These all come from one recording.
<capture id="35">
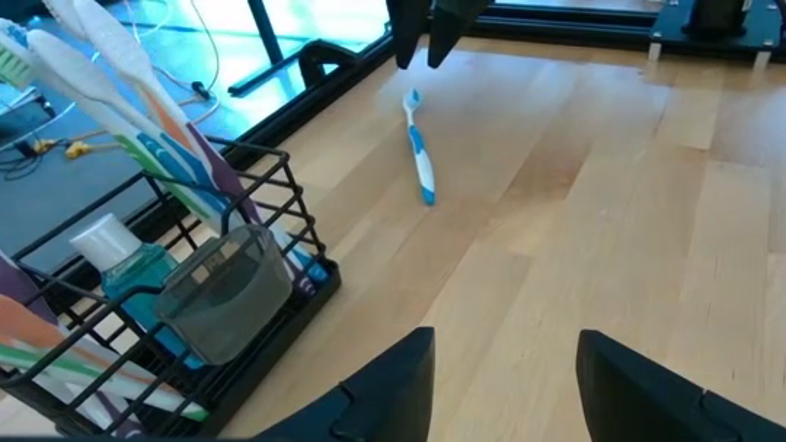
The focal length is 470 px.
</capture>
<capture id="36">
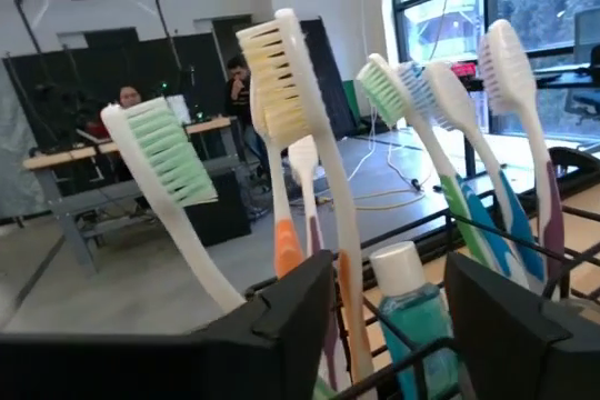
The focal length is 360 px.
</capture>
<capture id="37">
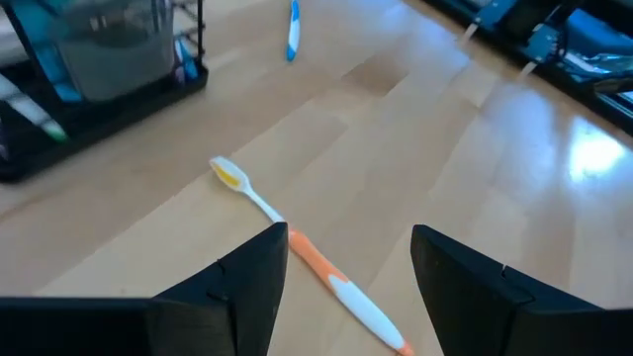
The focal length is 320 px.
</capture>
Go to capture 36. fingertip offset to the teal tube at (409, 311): 0.014 metres right; 0.043 metres down; 0.036 metres forward.
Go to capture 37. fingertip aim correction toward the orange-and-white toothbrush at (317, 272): 0.011 metres left; 0.075 metres down.
